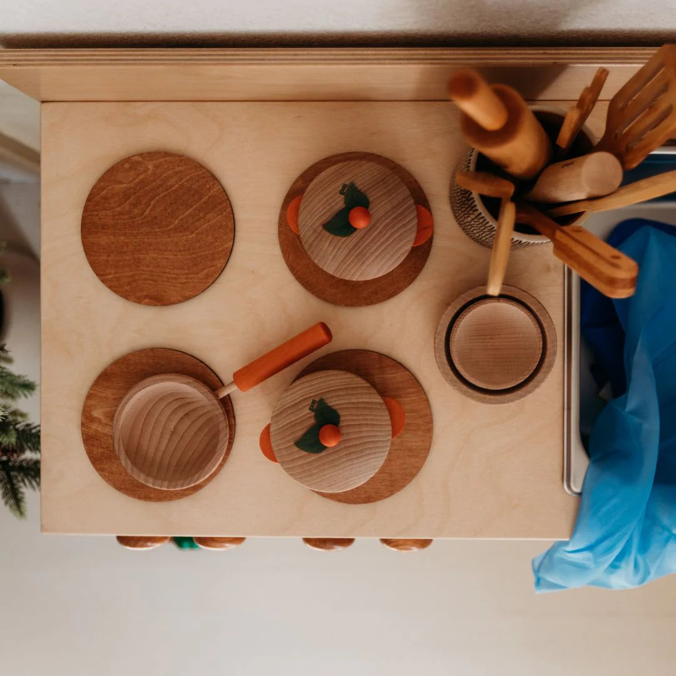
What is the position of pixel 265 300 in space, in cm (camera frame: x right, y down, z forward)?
(-9, -4, 66)

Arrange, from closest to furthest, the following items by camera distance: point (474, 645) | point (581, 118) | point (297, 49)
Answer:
point (581, 118) → point (297, 49) → point (474, 645)

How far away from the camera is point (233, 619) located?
50.9 inches

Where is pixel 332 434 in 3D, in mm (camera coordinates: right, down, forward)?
(-5, 97, 555)

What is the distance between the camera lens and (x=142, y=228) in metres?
0.66

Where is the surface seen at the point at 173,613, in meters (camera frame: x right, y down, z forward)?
(-0.39, 0.65, 1.30)

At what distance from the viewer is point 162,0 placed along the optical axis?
1.77ft

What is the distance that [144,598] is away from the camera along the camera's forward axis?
1307 millimetres

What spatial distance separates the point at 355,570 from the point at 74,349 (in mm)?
889

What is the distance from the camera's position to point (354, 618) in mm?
1287

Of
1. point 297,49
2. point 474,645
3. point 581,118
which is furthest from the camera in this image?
point 474,645

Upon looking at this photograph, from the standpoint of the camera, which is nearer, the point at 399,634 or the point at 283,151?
the point at 283,151

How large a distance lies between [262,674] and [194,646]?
17cm

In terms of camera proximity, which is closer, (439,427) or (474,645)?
(439,427)

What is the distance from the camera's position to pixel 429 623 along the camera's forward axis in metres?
1.28

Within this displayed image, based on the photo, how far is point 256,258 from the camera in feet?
2.16

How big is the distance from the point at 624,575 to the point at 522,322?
379 mm

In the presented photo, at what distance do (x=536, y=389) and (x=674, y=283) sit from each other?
10.3 inches

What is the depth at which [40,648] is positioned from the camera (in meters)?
1.32

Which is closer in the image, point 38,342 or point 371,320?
point 371,320

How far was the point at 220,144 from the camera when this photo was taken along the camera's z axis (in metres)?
0.66

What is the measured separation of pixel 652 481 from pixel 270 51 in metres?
0.63

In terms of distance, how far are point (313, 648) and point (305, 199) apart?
1118 millimetres
